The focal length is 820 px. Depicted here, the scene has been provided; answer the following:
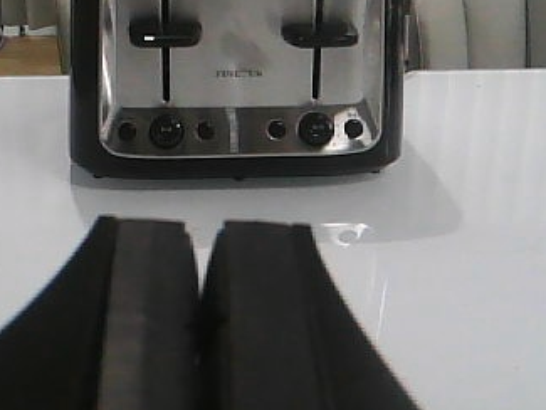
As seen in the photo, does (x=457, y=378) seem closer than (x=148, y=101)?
Yes

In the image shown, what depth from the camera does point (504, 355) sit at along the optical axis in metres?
0.47

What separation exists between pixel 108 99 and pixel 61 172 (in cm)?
9.0

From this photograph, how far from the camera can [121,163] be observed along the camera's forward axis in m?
0.63

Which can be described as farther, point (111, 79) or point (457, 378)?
point (111, 79)

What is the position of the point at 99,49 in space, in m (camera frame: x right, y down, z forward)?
(-0.128, -0.114, 0.595)

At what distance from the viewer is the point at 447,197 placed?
65.4 centimetres

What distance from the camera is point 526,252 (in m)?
0.58

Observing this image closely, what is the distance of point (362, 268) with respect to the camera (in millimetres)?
547

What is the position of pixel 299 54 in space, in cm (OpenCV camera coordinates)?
(2.1, -11.4, 62.0)

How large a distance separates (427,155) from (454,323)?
10.43 inches

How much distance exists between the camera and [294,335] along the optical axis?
0.09 m

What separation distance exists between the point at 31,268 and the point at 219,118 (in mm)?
186

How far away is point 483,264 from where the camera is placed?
1.832ft

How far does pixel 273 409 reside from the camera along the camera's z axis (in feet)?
0.27

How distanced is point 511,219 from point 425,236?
0.07m

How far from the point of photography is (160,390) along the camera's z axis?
0.09m

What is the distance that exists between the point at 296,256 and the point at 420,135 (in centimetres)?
68.7

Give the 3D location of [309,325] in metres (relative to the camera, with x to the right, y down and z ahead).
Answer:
(0.004, 0.013, 0.096)

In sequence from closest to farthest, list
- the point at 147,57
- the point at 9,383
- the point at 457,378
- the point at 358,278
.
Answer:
the point at 9,383
the point at 457,378
the point at 358,278
the point at 147,57

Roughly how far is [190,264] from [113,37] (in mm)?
512

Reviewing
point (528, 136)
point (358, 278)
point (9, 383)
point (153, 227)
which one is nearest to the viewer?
point (9, 383)

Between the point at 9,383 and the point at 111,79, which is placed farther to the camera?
the point at 111,79
